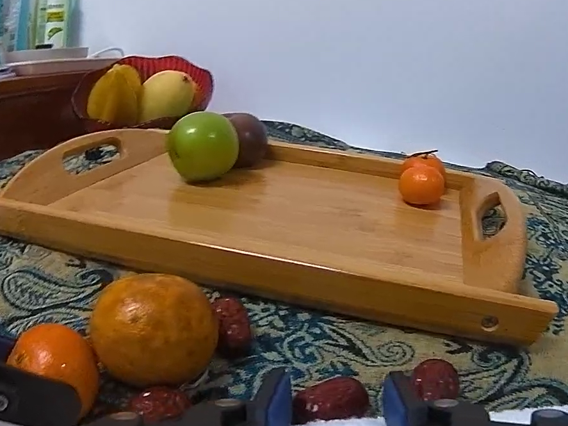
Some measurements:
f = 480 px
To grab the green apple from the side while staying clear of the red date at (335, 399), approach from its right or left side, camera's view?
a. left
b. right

a

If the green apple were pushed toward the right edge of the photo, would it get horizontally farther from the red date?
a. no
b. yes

a

